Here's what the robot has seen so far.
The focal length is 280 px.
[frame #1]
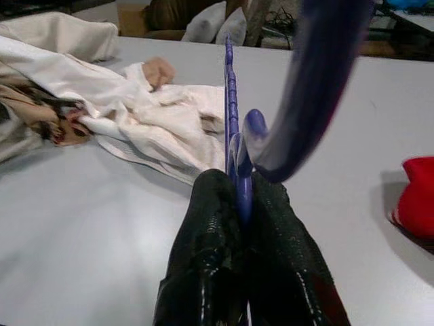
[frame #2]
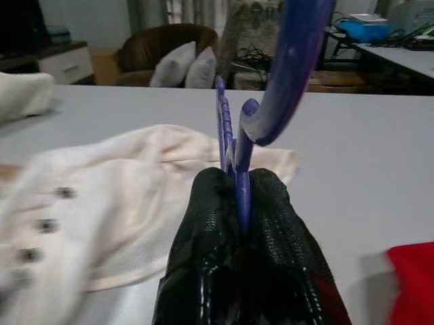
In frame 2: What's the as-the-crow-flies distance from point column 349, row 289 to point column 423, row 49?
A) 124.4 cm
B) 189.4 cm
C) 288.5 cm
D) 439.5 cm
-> A) 124.4 cm
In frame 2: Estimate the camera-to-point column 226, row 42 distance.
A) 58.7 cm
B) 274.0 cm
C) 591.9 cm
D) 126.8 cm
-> D) 126.8 cm
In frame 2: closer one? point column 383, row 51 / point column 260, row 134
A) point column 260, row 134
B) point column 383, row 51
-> A) point column 260, row 134
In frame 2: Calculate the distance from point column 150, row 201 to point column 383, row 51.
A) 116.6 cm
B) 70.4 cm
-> A) 116.6 cm
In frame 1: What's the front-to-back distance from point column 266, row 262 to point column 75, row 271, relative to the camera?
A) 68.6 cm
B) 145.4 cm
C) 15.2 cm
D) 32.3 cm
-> C) 15.2 cm
